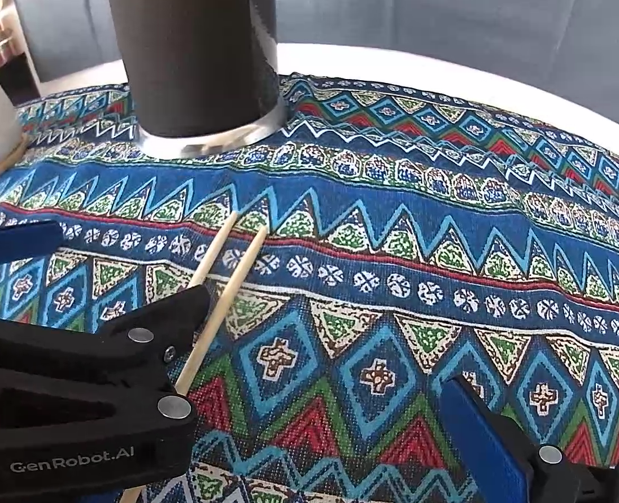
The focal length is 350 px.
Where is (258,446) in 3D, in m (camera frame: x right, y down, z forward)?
(-0.016, 0.063, 0.100)

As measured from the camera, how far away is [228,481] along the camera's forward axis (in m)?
0.091

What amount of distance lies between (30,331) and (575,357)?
196 mm

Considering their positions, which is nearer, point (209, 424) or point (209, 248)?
point (209, 424)

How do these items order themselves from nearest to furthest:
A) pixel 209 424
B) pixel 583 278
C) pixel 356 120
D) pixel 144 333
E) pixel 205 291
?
pixel 144 333, pixel 209 424, pixel 205 291, pixel 583 278, pixel 356 120

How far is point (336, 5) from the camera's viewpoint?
316 mm

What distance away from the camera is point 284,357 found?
4.77 inches

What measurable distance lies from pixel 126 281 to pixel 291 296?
76 millimetres

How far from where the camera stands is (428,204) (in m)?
0.177

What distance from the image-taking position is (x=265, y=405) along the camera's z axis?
10.9 centimetres

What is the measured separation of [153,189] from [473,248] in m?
0.176

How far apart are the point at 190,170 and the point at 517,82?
379 millimetres

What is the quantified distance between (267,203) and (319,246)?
3.9 centimetres

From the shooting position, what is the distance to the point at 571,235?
17.0cm

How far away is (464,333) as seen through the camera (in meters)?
0.128

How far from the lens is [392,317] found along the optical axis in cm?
13.2

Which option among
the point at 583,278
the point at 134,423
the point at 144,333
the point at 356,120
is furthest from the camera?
the point at 356,120

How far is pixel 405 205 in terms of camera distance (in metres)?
0.176

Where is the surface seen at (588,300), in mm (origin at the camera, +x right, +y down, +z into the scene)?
(148, 21, 139)

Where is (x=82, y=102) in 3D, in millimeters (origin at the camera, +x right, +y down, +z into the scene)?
(-244, -171, 297)

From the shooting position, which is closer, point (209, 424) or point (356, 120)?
point (209, 424)

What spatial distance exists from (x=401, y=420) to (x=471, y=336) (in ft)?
0.153

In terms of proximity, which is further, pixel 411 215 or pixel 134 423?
pixel 411 215
